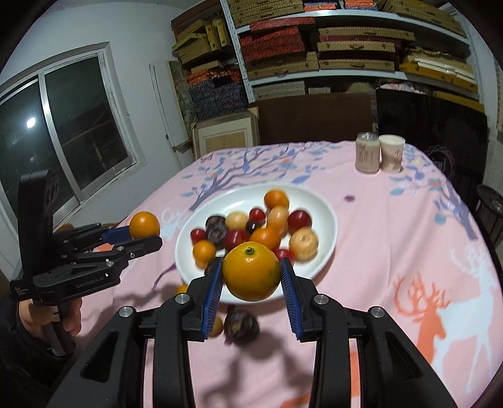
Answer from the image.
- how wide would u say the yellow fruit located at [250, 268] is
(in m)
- Roughly 0.033 meters.
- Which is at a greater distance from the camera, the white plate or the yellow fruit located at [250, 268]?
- The white plate.
